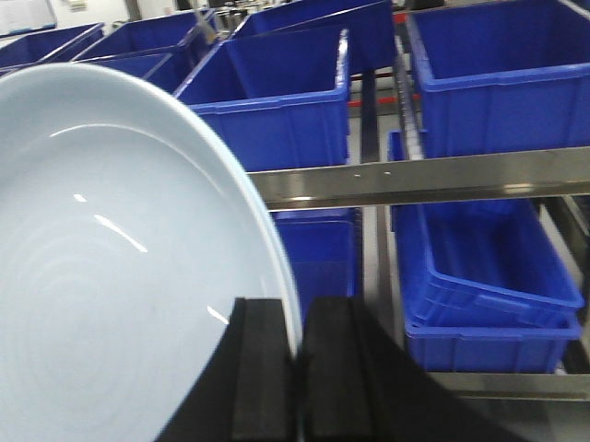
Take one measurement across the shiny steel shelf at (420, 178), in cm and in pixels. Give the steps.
Actual size ≈ 8.4 cm
Edge pixels: (419, 160), (422, 202)
Size in pixels = sqrt((422 - 419)^2 + (202 - 160)^2) = 42 px
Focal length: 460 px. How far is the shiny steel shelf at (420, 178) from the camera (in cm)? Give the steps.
Distance from the camera = focal length * actual size / size in pixels = 460 * 8.4 / 42 = 92.0 cm
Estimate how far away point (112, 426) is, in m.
0.160
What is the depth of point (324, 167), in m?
0.888
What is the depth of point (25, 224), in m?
0.175
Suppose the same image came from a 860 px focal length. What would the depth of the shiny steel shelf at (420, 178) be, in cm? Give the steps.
Distance from the camera = focal length * actual size / size in pixels = 860 * 8.4 / 42 = 172.0 cm
